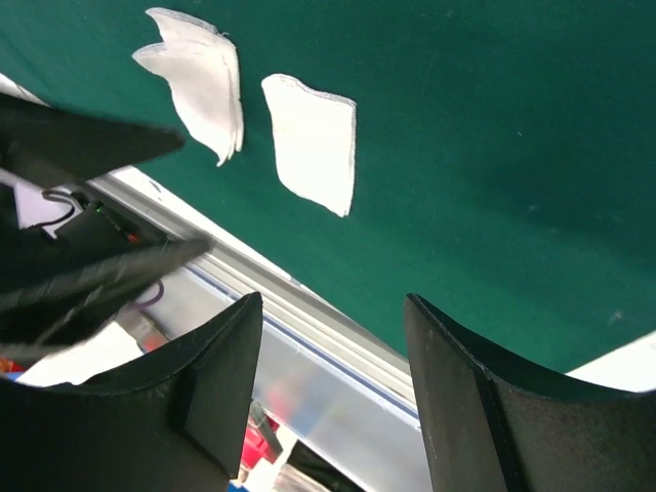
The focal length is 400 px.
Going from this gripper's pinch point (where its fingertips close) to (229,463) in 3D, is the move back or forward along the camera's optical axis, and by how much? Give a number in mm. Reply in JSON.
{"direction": "back", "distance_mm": 45}

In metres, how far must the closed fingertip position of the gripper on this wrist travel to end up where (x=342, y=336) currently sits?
0.203

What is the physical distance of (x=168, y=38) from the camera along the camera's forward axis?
0.202 metres

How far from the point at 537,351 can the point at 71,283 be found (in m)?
0.210

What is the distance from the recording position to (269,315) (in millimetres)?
419

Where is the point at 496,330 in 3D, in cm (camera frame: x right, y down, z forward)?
(8.4, 4.1, 21.0)

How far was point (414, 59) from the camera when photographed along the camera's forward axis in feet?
0.451

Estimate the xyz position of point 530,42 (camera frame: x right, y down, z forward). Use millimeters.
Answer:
(55, -60, 114)

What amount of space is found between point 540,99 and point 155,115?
244 mm

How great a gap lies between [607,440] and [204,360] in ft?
0.235

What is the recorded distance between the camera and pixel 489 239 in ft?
0.562

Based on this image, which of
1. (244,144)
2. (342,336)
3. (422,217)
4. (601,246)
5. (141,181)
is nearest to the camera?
(601,246)

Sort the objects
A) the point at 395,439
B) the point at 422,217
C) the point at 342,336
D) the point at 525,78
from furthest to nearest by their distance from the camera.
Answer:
the point at 395,439
the point at 342,336
the point at 422,217
the point at 525,78

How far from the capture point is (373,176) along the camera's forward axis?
18.8 centimetres

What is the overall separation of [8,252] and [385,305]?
0.193m

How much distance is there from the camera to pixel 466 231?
176 mm

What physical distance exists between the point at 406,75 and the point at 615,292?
0.371ft

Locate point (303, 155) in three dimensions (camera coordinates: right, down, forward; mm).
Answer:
(-17, -50, 207)

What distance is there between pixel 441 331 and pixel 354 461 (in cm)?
65.4

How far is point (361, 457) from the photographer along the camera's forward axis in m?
0.616

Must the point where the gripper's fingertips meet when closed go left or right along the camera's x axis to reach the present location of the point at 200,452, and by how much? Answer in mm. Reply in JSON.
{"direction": "left", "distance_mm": 27}

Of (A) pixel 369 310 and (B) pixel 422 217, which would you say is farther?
(A) pixel 369 310

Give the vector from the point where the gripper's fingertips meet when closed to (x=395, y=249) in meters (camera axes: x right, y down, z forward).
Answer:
(0.033, -0.019, 0.065)

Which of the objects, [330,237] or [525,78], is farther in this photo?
[330,237]

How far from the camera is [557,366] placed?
0.656 feet

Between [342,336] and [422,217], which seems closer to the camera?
[422,217]

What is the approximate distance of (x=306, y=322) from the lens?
1.220 ft
